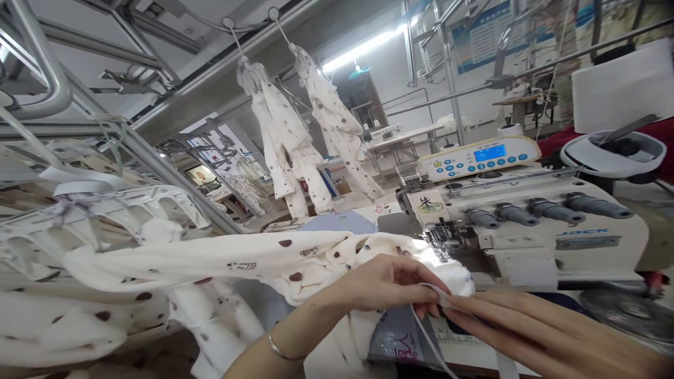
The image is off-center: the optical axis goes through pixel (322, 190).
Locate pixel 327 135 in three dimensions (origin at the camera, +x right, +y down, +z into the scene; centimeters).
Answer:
(3.1, -45.6, 104.3)

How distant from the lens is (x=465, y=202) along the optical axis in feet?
0.811

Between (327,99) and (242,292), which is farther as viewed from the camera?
(327,99)

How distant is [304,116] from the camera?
2.381m

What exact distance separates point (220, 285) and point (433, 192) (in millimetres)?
492

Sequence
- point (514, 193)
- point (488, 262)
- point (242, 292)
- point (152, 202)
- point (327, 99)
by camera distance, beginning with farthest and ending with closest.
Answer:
point (327, 99) > point (242, 292) > point (152, 202) > point (488, 262) > point (514, 193)

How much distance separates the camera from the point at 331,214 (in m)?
0.782

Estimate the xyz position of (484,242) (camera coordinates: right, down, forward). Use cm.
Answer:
(23.6, 10.3, 24.2)

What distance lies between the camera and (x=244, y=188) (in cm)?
321.1

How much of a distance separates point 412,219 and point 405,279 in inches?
4.43

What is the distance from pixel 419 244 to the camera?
28.3 cm

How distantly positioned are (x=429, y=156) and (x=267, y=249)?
0.395 metres

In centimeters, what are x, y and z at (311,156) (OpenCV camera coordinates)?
(-7.1, -27.5, 103.0)

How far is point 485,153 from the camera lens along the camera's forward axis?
0.887 feet

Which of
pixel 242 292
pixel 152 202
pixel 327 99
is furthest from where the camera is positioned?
pixel 327 99

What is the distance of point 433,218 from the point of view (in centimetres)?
25.8

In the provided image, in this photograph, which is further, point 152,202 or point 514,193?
point 152,202

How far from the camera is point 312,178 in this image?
0.968 metres

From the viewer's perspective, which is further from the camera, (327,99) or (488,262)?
(327,99)

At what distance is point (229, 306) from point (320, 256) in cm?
23.1

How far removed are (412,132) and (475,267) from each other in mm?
2570

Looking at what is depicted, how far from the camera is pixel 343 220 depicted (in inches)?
27.58

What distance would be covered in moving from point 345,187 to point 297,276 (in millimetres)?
2484
